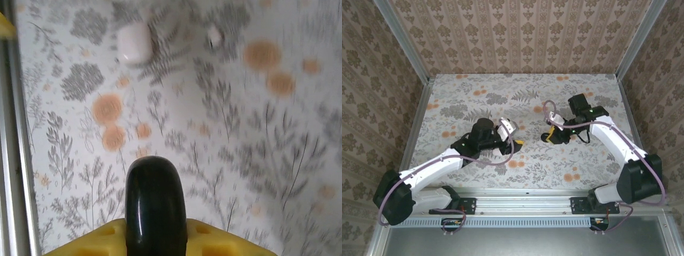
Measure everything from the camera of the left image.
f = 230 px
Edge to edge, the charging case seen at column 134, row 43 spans 4.4 cm.
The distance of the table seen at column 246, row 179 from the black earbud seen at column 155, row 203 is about 19.1 cm.
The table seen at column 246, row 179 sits 23.9 cm from the camera.
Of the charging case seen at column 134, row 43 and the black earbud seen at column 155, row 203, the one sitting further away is the charging case.
